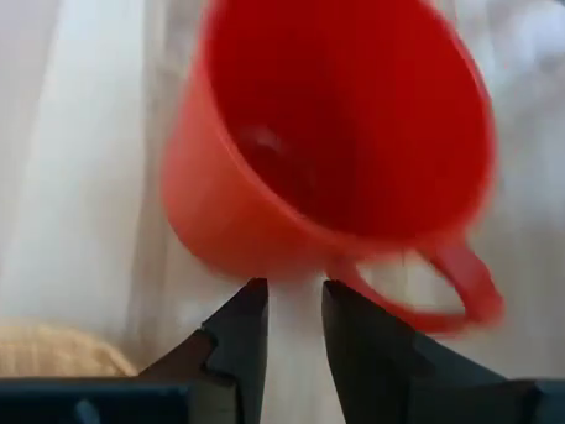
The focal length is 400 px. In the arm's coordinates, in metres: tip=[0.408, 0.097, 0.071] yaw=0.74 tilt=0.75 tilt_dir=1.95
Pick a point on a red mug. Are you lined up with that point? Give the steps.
Red mug: pixel (231, 241)
Where the gripper would land if lowered straight down: (238, 321)
Gap right in the image: about -0.016 m
Gap up in the image: about 0.017 m
Image right, in the arm's axes = (cos(yaw), sin(yaw)) = (cos(0.74), sin(0.74)) = (0.738, 0.674)
Image up, in the arm's axes = (-sin(yaw), cos(yaw)) = (-0.674, 0.738)
Move = gap right * image right + gap up * image up = -0.016 * (0.738, 0.674) + 0.017 * (-0.674, 0.738) = (-0.023, 0.002) m
Goal = tip + move = (0.408, 0.097) + (-0.023, 0.002) = (0.385, 0.099) m
Distance to move = sqrt((-0.023)^2 + 0.002^2) = 0.023 m
Lined up (within 0.02 m)? 0.023 >= 0.02, so no
